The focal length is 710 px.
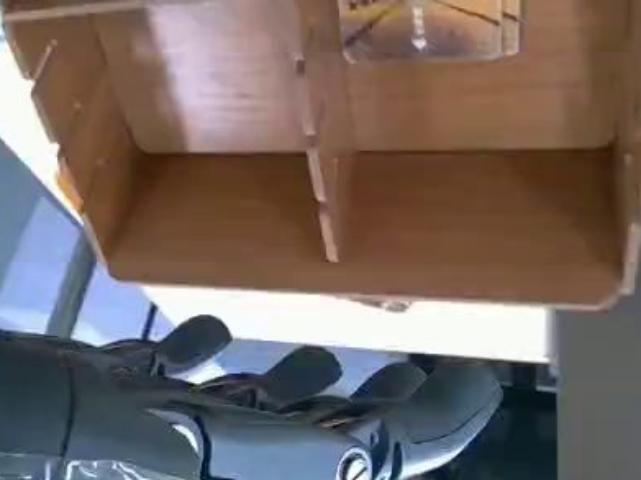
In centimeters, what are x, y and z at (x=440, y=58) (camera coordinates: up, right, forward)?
(6.3, 4.1, 24.3)

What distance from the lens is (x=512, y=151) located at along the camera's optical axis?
0.866 feet

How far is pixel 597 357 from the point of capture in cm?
35.1

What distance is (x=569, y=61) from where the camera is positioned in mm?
236

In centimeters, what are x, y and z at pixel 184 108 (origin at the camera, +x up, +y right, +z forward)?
(5.3, -5.5, 27.9)

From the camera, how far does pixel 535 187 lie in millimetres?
254

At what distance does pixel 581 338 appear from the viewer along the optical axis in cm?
36.1

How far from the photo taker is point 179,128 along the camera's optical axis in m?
0.29

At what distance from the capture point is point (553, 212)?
0.25m

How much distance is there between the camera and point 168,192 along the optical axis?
11.33 inches

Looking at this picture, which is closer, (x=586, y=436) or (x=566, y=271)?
(x=566, y=271)

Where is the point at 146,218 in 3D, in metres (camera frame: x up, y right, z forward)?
(0.009, -0.071, 0.284)

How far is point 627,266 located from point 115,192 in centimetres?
18.9

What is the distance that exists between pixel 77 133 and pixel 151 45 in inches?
1.71

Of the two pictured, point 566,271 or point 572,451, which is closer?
point 566,271

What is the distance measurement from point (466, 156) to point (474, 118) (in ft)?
0.05

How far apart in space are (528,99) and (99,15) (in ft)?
0.52

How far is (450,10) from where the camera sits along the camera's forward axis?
0.759 feet

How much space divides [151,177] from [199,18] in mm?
74
